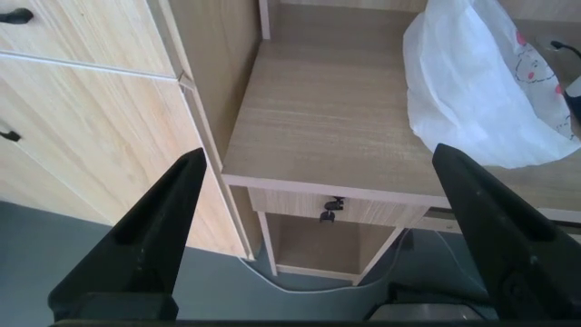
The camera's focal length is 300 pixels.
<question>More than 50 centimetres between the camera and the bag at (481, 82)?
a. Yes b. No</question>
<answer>b</answer>
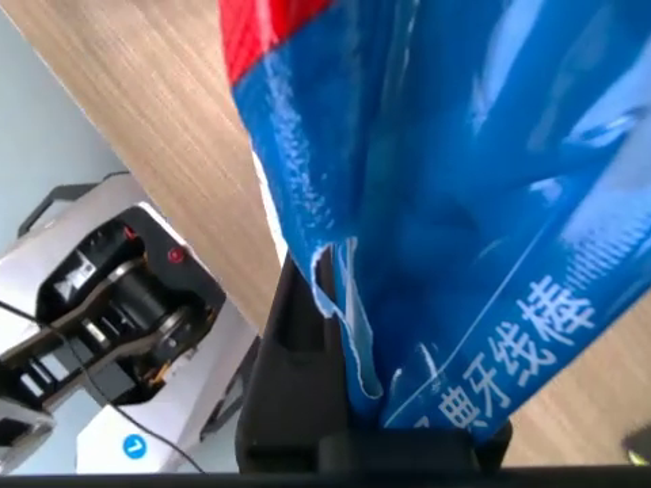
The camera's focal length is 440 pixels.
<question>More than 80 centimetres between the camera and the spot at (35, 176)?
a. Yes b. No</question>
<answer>a</answer>
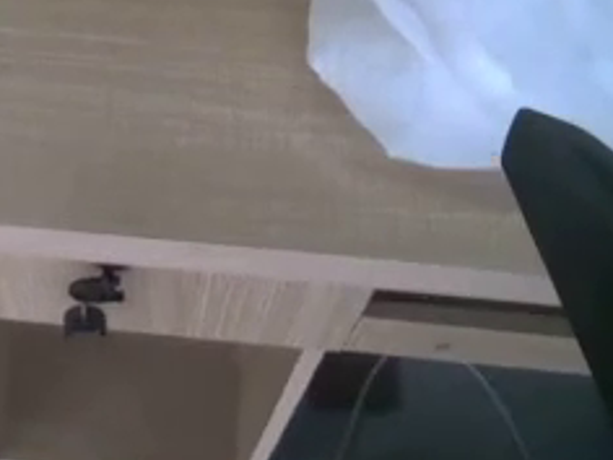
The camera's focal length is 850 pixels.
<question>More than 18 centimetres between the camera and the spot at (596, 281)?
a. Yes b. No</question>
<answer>b</answer>
